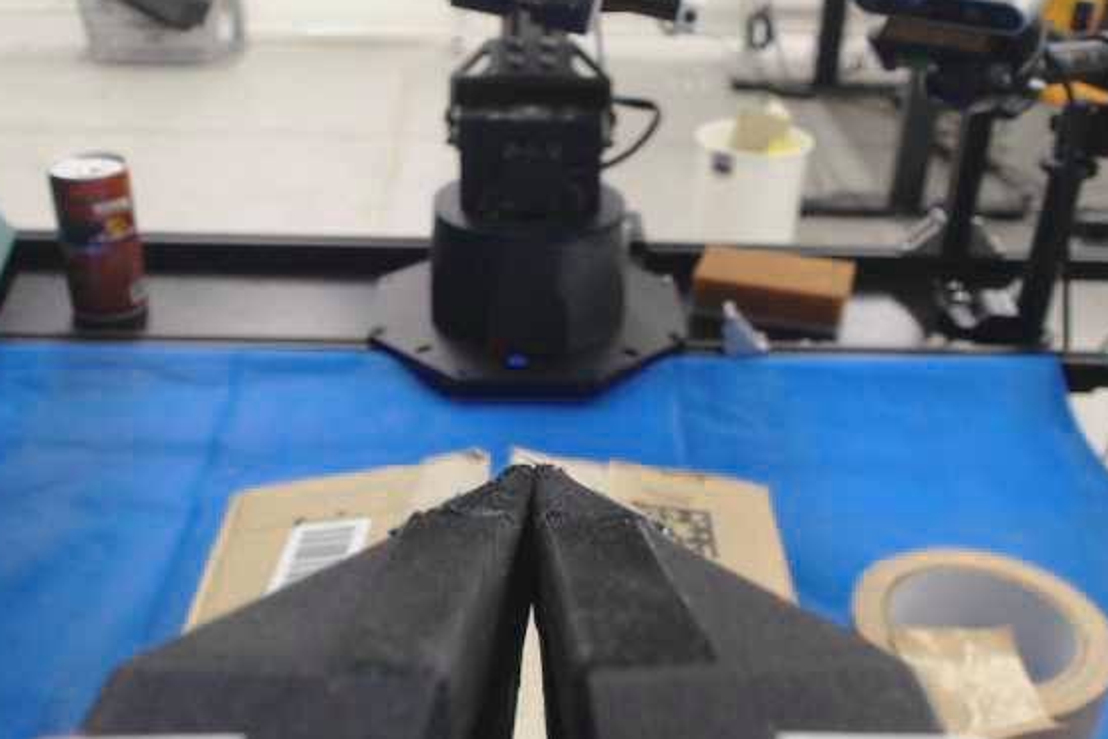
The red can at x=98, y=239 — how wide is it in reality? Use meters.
0.049 meters

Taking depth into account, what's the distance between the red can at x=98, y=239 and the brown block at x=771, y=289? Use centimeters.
45.5 centimeters

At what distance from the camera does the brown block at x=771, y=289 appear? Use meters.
0.862 meters

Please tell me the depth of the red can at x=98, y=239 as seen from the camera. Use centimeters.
84.3 centimeters

